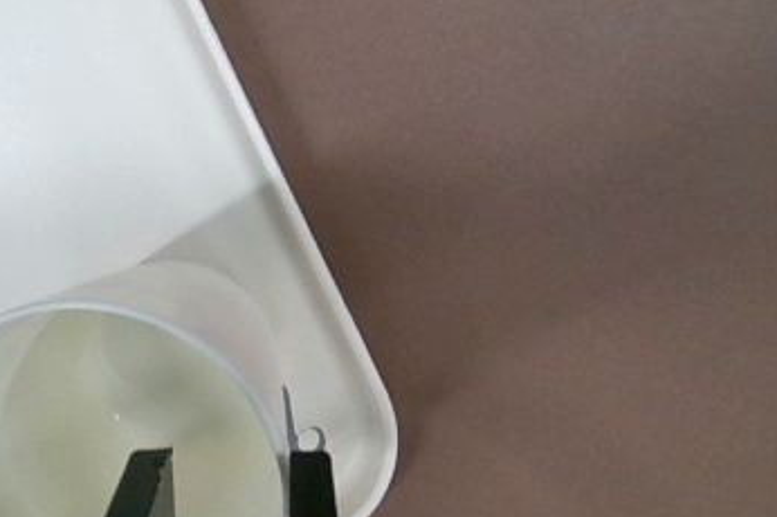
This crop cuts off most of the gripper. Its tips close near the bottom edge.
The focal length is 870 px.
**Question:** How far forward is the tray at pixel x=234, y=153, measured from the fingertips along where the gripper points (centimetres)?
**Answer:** Still 8 cm.

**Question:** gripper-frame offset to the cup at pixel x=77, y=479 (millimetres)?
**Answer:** You'd move 41 mm to the left, 21 mm down and 52 mm forward.

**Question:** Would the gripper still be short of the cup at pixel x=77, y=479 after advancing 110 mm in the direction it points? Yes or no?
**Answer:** no

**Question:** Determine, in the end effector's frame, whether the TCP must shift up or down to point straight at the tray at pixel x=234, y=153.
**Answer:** It's up in the gripper's frame.

